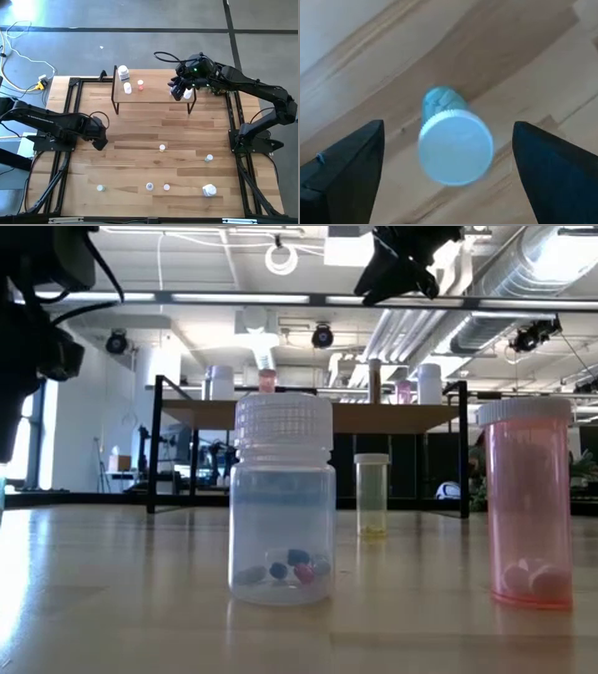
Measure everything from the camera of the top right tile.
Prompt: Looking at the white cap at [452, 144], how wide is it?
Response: That'd be about 1.0 inches.

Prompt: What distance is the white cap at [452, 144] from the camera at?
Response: 3.8 inches.

